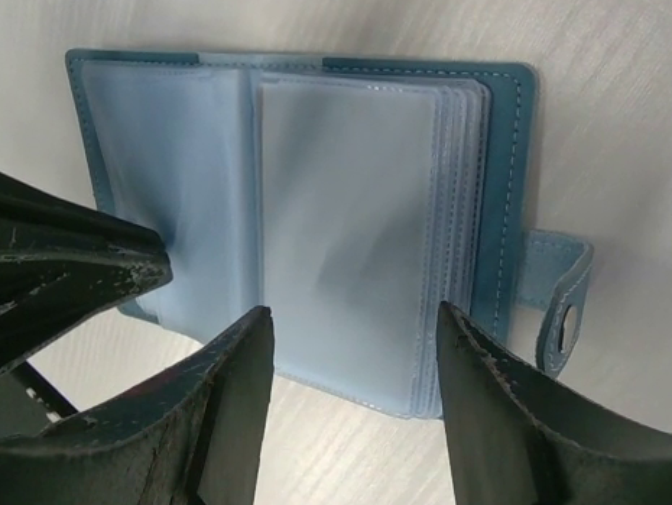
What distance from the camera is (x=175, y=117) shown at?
17.9 cm

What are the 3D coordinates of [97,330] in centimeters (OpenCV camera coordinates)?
(-10.5, 3.4, 25.7)

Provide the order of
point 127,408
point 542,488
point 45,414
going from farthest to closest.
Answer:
point 45,414 > point 127,408 > point 542,488

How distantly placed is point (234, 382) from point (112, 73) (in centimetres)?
13.4

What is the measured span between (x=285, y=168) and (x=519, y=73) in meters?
0.07

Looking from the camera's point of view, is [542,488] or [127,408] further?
[127,408]

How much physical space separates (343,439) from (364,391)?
0.04 meters

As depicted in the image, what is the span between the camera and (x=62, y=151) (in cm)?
22.9

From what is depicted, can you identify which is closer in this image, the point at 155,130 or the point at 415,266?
the point at 415,266

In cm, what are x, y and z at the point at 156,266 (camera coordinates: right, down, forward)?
(-6.0, 0.5, 19.4)

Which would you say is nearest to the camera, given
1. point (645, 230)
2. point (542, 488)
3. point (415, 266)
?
point (542, 488)

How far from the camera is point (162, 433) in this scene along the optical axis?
0.07 metres

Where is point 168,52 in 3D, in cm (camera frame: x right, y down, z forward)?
(-5.4, -6.5, 18.6)

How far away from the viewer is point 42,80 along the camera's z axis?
0.22 meters

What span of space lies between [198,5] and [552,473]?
16.5cm

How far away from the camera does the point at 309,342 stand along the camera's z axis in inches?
7.05

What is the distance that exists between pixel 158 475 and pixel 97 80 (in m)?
0.17

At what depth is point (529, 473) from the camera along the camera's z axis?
6.8 cm

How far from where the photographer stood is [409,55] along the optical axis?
145mm

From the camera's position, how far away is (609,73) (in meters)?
0.12

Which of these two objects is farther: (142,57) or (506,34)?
(142,57)

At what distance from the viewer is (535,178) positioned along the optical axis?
0.14m

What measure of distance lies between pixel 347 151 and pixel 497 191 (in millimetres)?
41
